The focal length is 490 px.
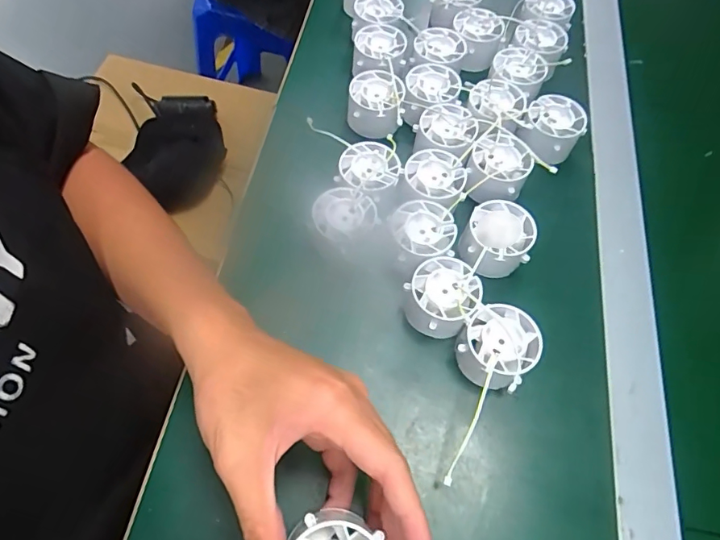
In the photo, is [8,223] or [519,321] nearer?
[8,223]

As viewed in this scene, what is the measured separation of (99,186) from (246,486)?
23.6 centimetres

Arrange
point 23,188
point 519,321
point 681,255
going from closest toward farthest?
1. point 23,188
2. point 519,321
3. point 681,255

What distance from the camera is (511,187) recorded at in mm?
396

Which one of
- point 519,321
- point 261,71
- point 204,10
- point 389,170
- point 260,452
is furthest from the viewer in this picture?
point 261,71

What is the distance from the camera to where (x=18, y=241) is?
0.802ft

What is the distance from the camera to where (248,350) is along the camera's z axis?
0.841 feet

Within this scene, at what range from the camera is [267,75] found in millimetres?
1424

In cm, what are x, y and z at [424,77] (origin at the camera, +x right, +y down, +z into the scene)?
(5.7, -17.1, 43.4)

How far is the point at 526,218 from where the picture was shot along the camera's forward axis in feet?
1.229

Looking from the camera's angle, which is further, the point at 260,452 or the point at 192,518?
the point at 192,518

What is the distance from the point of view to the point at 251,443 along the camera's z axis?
8.99 inches

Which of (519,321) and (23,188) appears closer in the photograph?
(23,188)

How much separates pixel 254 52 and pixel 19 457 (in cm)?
133.3

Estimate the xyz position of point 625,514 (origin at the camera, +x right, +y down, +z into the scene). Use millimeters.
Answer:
(166, 154, 313)

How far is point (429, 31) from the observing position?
461 mm

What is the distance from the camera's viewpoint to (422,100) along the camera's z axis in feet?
1.416

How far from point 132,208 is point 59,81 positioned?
11.0 centimetres

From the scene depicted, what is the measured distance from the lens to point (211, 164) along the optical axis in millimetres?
836

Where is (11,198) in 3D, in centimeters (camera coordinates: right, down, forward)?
(-18.1, -3.7, 24.4)

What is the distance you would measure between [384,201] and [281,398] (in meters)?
0.194

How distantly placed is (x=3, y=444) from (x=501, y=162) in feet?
1.243
